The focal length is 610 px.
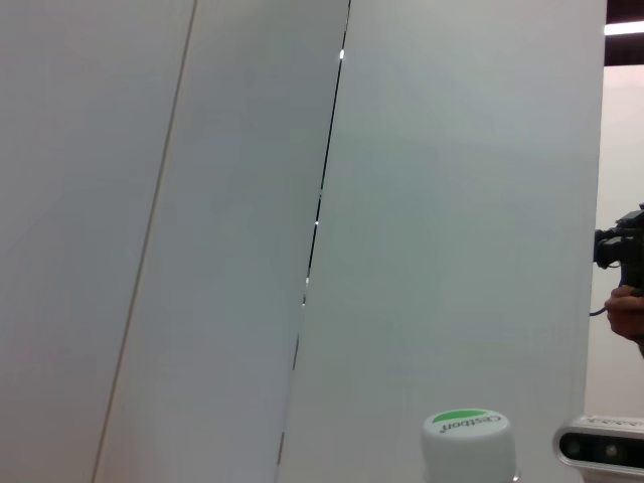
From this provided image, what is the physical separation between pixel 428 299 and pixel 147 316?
1.458ft

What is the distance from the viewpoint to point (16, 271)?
430 mm

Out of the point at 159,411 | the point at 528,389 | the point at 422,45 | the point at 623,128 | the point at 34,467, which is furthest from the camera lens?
the point at 623,128

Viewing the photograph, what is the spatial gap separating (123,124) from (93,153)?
4.5 centimetres

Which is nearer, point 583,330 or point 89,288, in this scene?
point 89,288

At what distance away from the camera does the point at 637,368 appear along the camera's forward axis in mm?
2211

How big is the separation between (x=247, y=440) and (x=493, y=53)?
2.175ft

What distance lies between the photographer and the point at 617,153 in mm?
2672

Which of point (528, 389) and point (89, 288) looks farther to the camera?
point (528, 389)

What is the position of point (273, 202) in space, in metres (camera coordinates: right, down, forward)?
(-0.055, -0.055, 0.805)

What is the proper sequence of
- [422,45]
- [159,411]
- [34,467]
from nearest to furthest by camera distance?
[34,467], [159,411], [422,45]

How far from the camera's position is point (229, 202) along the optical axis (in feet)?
2.29

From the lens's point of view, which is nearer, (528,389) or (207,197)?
(207,197)

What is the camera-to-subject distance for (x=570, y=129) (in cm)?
88.2

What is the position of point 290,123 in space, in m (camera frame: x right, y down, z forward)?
(-0.034, -0.165, 0.835)

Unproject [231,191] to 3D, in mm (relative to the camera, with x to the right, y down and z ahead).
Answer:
(-95, -60, 703)

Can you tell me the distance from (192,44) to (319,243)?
412mm

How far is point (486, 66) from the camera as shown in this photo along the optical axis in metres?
0.93

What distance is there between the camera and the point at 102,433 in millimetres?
527

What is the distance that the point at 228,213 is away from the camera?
699mm

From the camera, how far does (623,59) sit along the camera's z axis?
3231 millimetres

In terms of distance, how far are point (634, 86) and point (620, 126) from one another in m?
0.20

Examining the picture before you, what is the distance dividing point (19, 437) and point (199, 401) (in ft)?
0.81
